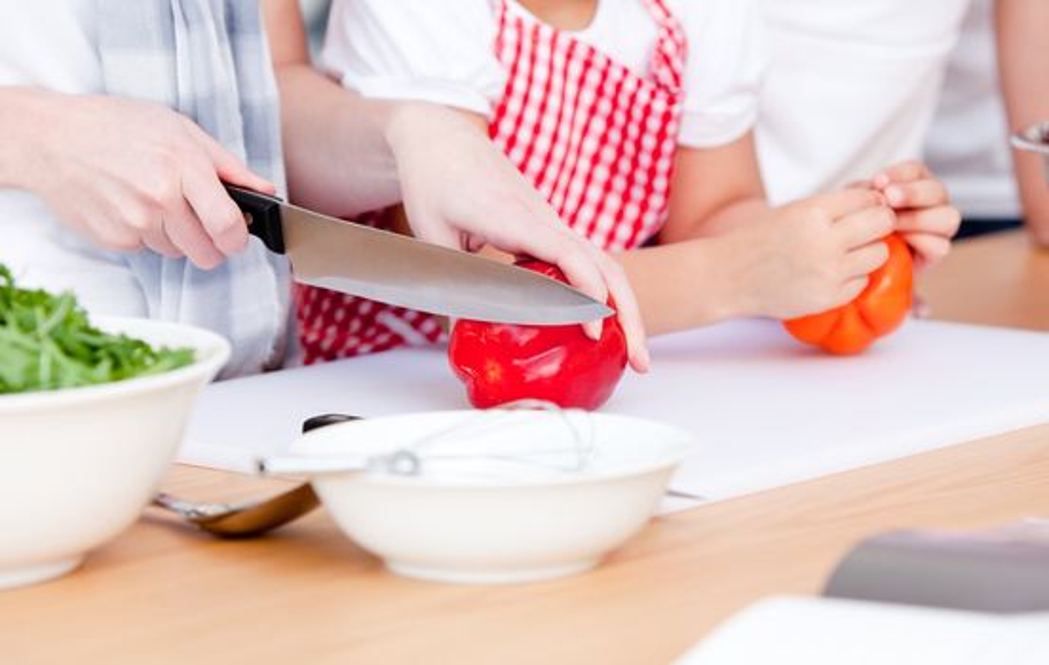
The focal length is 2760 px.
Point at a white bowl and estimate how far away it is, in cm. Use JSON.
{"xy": [498, 494], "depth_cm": 111.8}
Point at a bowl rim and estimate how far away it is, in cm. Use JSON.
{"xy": [432, 483], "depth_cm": 111.4}
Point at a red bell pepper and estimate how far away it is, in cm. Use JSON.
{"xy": [538, 360], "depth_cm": 143.6}
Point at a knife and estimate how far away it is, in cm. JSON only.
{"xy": [409, 268], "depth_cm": 136.0}
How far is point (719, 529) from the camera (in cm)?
123.5
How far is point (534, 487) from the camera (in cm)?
111.6
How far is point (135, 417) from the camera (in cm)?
112.6
